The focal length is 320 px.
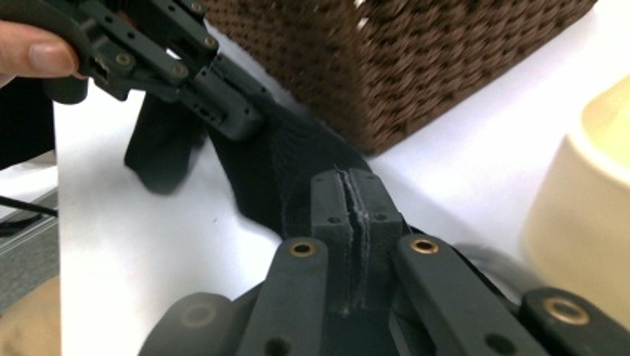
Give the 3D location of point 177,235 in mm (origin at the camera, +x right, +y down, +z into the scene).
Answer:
(-83, 35, 196)

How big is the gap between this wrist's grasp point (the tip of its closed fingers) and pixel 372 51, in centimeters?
8.2

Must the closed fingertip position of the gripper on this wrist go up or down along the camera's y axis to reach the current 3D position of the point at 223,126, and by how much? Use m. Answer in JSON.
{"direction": "up", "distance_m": 0.033}

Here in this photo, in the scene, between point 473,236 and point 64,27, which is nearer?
point 64,27

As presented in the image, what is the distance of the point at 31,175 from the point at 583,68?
178.6 cm

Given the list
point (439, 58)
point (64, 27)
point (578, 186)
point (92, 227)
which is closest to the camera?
point (578, 186)

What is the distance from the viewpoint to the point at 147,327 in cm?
16.2

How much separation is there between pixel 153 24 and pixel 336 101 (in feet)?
0.351

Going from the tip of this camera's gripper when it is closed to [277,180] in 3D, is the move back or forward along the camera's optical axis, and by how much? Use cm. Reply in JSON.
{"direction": "forward", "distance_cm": 4.4}

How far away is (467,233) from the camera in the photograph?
0.535ft

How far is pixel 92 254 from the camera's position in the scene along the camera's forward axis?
19.8 cm

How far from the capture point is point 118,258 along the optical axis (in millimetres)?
193

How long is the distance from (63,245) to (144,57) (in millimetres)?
147

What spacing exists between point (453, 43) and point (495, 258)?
0.397 feet

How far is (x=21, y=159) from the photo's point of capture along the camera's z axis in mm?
1249

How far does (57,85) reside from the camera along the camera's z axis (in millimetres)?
179

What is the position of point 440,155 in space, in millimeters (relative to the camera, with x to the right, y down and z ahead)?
(78, -14, 199)

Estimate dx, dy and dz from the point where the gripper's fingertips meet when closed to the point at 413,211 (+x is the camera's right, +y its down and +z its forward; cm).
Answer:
(4.6, 1.2, 6.5)

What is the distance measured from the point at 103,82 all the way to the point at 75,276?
0.122 meters

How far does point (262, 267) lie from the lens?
0.563 feet

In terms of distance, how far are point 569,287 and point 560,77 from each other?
162 millimetres

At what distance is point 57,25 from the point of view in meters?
0.131

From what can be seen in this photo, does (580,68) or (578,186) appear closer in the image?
(578,186)

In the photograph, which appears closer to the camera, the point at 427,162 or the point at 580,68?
the point at 427,162

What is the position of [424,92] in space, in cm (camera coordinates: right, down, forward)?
(6.7, -5.2, 19.7)

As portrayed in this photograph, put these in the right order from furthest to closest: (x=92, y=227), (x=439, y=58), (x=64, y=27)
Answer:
(x=92, y=227)
(x=439, y=58)
(x=64, y=27)

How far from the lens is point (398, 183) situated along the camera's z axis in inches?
7.53
